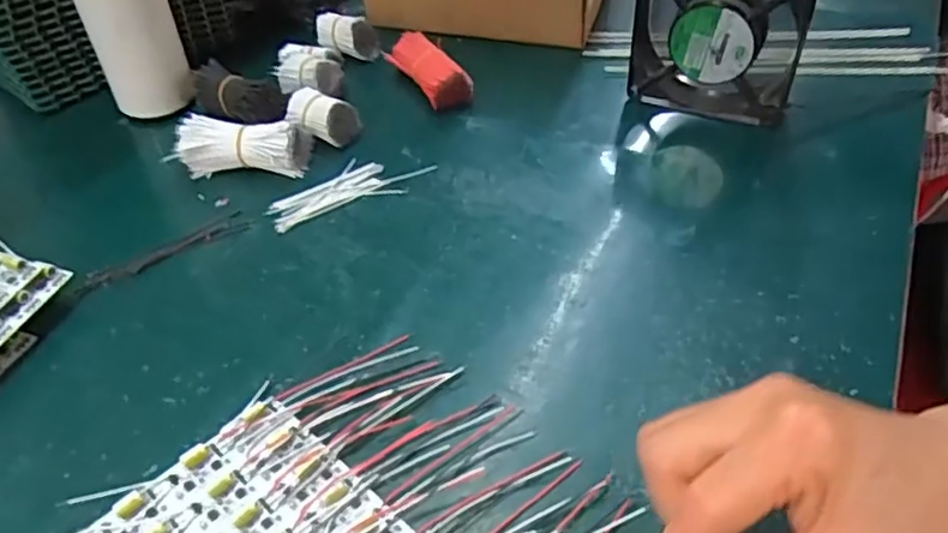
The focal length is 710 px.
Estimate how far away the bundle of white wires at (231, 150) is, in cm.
52.8
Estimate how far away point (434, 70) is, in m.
0.578
